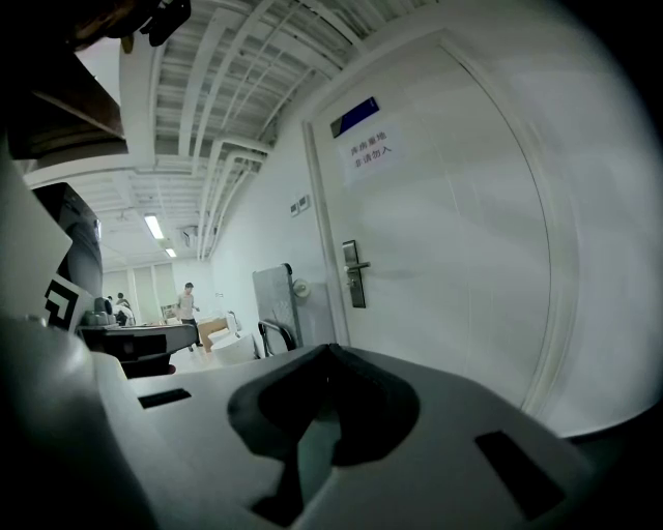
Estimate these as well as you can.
**Question:** The point at (189, 215) or the point at (274, 142): which one is farther away from the camera?
**Answer:** The point at (189, 215).

**Question:** The point at (412, 326) or the point at (235, 256): which one is farther away from the camera?
**Answer:** The point at (235, 256).

**Question:** The point at (386, 302) or the point at (228, 281): which one is farther away from the camera?
**Answer:** The point at (228, 281).

**Question:** distance from the point at (189, 215) to the point at (386, 302), in metres? No need to be exact.
**Answer:** 3.5 m or so.

**Question:** Based on this photo, what's the distance between the point at (227, 236) and the point at (228, 281), in metres? No need to be exact.
**Answer:** Somewhere around 0.9 m.

